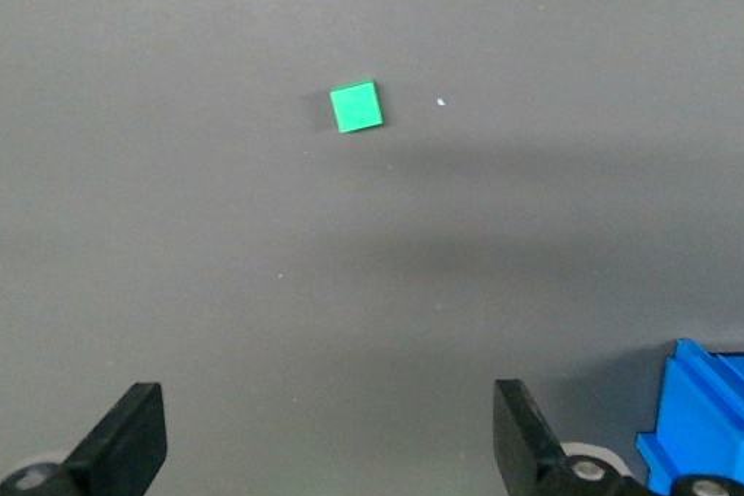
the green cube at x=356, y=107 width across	3.9 centimeters
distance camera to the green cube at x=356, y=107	48.1 centimeters
